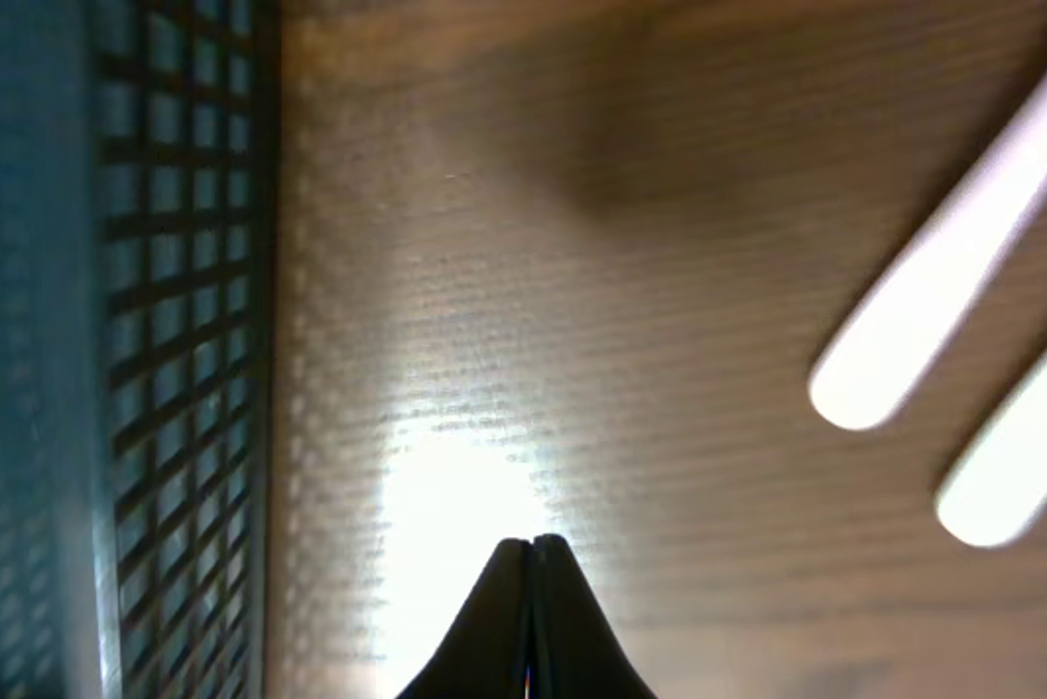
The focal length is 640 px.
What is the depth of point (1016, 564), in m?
0.18
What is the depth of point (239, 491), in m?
0.16
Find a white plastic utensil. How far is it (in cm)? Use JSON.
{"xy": [880, 353], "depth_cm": 16.4}
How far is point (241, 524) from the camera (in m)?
0.16
